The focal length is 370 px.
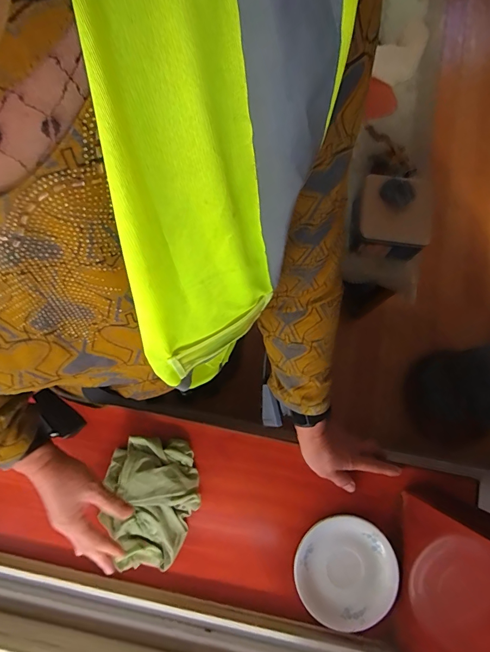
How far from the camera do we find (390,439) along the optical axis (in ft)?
4.37

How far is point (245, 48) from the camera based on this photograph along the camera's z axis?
169mm

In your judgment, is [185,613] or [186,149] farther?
[185,613]

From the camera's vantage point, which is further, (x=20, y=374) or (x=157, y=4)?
(x=20, y=374)

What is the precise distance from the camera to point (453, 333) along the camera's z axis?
1433 millimetres

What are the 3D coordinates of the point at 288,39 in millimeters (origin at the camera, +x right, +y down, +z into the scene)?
(19, -128, 164)

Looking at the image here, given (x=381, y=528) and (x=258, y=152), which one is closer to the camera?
(x=258, y=152)

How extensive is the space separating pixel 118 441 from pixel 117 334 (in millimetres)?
357

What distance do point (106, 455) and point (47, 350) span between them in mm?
348

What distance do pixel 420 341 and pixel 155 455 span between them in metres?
1.25

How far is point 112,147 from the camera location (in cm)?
17.1

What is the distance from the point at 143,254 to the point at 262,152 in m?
0.09

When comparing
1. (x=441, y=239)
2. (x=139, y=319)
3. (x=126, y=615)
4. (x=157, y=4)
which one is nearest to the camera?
(x=157, y=4)

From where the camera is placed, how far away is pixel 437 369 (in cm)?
140.0

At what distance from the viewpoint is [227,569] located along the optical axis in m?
0.54

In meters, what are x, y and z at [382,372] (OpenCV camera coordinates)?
(0.558, 0.188, 1.491)

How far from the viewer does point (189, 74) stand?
0.554 feet

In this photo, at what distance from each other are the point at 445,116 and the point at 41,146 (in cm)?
195.5

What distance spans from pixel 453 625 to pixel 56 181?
2.393ft

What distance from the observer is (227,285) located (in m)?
0.27

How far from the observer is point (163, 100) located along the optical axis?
174mm

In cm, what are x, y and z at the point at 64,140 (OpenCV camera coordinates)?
(-8.4, -8.7, 17.2)

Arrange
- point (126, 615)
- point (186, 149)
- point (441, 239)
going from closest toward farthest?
point (186, 149) < point (126, 615) < point (441, 239)
